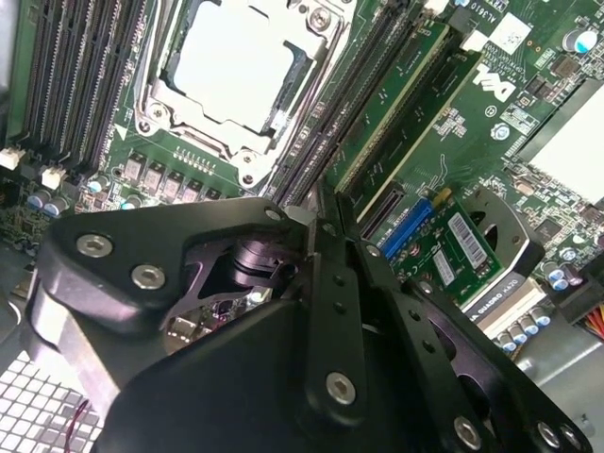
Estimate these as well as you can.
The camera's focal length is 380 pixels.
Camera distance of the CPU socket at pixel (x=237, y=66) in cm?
15.9
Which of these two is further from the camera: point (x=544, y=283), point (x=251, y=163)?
point (x=544, y=283)
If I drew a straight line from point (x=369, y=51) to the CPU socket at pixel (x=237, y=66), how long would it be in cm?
5.7
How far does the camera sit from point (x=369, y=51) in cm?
15.8
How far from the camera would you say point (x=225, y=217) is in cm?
10.2
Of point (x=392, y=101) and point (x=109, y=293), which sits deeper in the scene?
point (x=392, y=101)
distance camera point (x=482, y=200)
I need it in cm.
16.0
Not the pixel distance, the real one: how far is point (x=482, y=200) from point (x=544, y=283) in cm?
9.7
